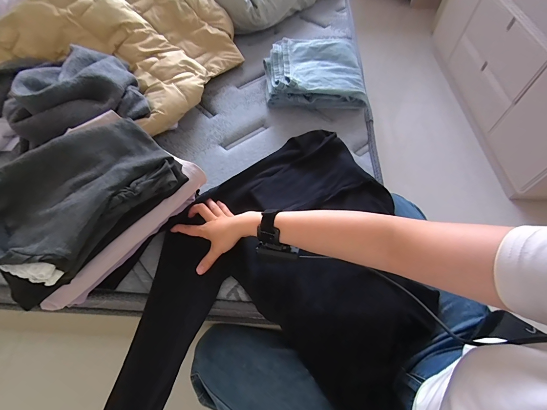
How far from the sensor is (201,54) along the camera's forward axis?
77.6cm

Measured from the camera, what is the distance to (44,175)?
0.407 metres

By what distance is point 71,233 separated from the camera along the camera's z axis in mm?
349

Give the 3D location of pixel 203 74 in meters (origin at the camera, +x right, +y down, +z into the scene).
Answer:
(-0.180, -0.334, 0.705)

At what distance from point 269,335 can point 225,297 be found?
12.3cm

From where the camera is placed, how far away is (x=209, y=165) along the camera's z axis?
614 mm

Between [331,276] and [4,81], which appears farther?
[4,81]

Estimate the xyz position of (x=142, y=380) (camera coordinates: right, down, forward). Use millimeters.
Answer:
(-194, 262, 408)

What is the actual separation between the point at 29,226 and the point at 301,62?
68.6cm

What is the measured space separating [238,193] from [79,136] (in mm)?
277

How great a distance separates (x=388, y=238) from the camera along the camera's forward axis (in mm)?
326

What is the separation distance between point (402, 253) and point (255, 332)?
0.317 metres

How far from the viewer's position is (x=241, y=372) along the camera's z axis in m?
0.445

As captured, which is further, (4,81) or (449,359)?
(4,81)

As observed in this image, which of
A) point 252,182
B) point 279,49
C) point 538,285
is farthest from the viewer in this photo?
point 279,49

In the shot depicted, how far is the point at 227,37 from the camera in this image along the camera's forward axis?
2.606 feet

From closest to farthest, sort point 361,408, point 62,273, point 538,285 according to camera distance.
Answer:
point 538,285, point 62,273, point 361,408

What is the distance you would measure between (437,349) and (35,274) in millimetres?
617

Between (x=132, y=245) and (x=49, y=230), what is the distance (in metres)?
0.111

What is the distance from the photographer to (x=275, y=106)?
2.330ft

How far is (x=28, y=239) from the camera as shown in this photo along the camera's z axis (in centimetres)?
36.4

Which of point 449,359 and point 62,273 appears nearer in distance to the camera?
point 62,273

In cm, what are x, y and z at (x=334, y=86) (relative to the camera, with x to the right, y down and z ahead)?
(15.0, -28.9, 67.1)
